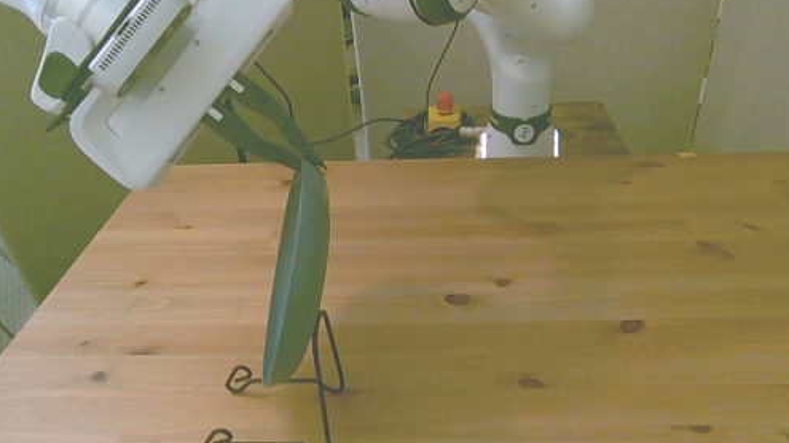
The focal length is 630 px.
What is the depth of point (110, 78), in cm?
46.8
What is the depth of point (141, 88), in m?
0.477
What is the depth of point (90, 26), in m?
0.445
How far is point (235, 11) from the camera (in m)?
0.478
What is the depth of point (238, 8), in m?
0.478
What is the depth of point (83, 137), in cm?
46.8
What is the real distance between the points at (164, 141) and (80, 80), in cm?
7.1
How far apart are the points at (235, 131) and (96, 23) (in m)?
0.120
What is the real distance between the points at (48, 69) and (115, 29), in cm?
5.5
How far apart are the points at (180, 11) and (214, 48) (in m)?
0.037
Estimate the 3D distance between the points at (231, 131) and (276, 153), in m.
0.038
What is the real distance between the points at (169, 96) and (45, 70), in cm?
8.4
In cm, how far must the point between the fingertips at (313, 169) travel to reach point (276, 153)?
3.3
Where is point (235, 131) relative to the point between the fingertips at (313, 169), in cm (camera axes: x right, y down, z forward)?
-5.8, -2.9, -2.1
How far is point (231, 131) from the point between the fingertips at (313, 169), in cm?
7.0
